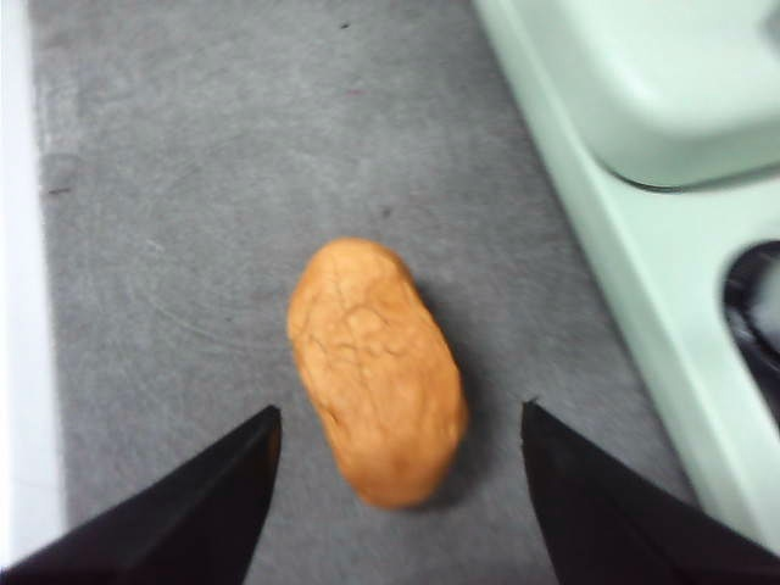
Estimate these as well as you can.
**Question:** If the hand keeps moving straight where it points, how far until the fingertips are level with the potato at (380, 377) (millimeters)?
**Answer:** 45 mm

